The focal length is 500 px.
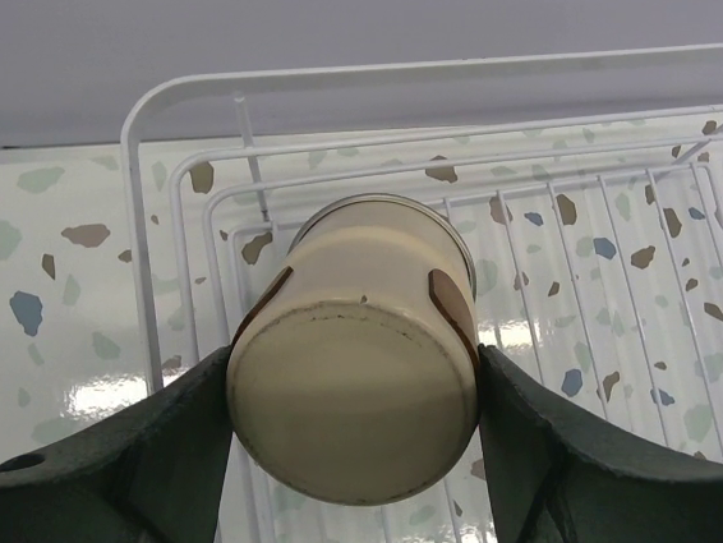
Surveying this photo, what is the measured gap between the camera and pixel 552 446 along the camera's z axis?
0.077 meters

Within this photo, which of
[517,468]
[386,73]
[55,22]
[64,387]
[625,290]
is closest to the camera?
[517,468]

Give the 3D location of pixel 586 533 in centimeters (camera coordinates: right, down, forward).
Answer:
(3.0, 3.5, 6.4)

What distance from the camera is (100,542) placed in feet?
0.226

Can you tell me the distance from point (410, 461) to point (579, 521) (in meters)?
0.061

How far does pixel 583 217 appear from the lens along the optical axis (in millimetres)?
286

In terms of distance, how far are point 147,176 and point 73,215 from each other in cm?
3.9

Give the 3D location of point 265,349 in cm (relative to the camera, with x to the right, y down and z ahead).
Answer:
(-2.2, 1.8, 11.7)

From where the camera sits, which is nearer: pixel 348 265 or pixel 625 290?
pixel 348 265

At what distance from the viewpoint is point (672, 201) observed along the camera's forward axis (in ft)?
0.973

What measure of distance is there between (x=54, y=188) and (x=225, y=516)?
17.9 centimetres

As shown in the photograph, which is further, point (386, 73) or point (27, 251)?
point (27, 251)

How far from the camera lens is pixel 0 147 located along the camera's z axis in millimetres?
250

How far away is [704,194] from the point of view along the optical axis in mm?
300

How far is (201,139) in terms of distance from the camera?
265 millimetres

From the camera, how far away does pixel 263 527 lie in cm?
23.8

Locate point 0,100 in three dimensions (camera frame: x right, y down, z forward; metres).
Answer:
(-0.161, -0.077, 0.230)

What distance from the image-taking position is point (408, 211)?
0.518 feet

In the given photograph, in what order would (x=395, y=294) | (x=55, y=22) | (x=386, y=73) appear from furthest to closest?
(x=55, y=22)
(x=386, y=73)
(x=395, y=294)

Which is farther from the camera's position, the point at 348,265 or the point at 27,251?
the point at 27,251

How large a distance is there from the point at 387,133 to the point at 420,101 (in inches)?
0.98

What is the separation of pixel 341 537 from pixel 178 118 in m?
0.223

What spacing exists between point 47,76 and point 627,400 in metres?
0.331
